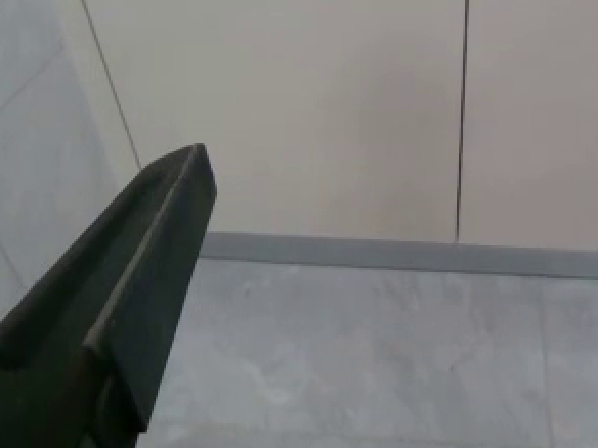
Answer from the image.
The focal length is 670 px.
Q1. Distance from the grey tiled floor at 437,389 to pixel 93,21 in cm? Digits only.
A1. 59.7

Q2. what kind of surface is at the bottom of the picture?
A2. grey marble-look tiles

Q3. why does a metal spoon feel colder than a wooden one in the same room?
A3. metal conducts heat away from your hand faster than wood does.

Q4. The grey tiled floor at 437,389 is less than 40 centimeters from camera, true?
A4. no

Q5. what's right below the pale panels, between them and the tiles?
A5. a grey strip runs along the bottom of the panels, next to the tiles.

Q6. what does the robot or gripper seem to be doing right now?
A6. no clear task is visible, as the dark gripper finger doesn't seem to be holding anything.

